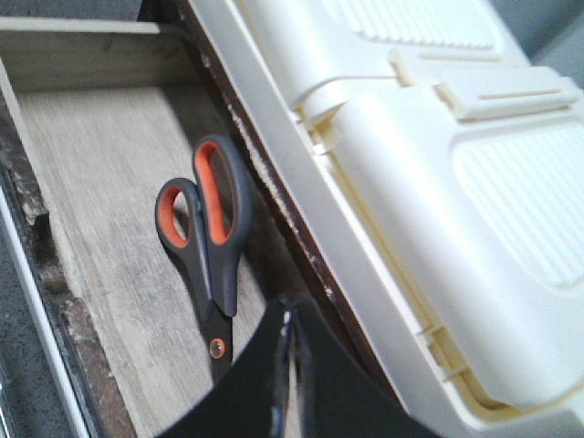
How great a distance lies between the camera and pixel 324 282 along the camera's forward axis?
21.8 centimetres

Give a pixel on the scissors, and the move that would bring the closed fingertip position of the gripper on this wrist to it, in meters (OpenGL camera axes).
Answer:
[208, 239], offset (-0.048, 0.015, -0.127)

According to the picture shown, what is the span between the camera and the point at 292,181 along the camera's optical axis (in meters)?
0.231

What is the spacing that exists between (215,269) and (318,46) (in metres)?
0.126

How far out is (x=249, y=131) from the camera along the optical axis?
244 millimetres

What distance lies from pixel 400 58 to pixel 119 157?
7.13 inches

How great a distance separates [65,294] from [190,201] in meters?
0.087

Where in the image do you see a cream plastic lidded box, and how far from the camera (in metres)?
(438, 182), 0.188 metres

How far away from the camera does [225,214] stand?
254 millimetres

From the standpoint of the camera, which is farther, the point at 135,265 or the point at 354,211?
the point at 135,265

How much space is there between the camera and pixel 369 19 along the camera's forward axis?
0.245 metres

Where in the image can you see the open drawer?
(92, 164)

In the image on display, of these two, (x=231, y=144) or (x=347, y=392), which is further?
(x=231, y=144)

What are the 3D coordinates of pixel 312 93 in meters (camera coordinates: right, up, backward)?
(0.008, 0.057, -0.220)

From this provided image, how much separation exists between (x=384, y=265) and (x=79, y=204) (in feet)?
0.579

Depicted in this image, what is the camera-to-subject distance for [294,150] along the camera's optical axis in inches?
8.95

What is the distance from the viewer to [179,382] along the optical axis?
238 millimetres

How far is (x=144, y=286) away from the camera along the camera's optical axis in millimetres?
253

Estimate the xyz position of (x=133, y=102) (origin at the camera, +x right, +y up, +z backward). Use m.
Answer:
(-0.113, 0.074, -0.313)
